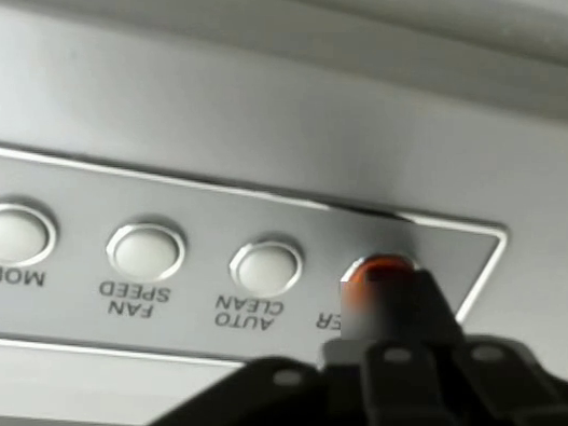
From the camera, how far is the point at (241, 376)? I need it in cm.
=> Somewhere near 12.0 cm.
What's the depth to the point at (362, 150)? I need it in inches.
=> The point at (362, 150) sits about 6.1 in away.
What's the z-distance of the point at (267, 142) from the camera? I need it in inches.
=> It's about 5.9 in away.
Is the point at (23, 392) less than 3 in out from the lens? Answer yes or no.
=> no
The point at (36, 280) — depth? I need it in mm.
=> The point at (36, 280) sits about 158 mm away.
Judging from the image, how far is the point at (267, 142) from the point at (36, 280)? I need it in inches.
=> My estimate is 2.2 in.
